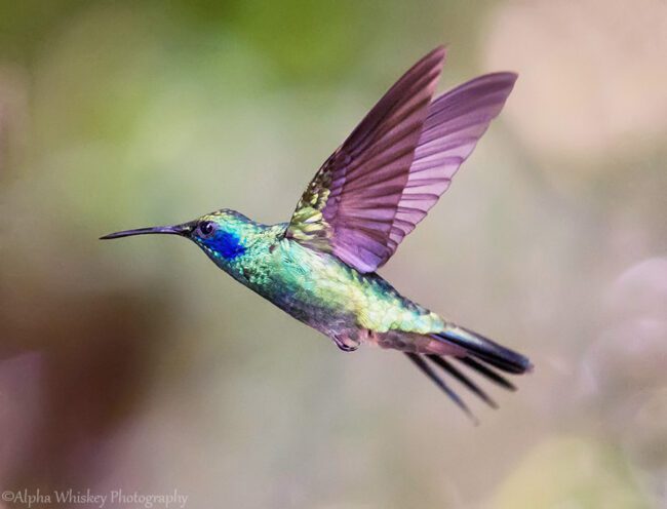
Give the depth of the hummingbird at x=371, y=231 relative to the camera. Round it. Estimated at 0.24 m.
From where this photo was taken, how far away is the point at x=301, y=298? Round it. That's 0.25 m.
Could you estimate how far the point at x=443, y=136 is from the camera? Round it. 0.25 m, roughly.
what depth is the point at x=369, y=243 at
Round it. 0.24 m, roughly.
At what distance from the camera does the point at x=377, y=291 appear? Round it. Roughly 0.25 m from the viewpoint.
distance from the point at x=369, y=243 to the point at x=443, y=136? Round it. Roughly 0.03 m.
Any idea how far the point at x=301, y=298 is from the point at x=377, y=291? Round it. About 0.02 m, straight-line.
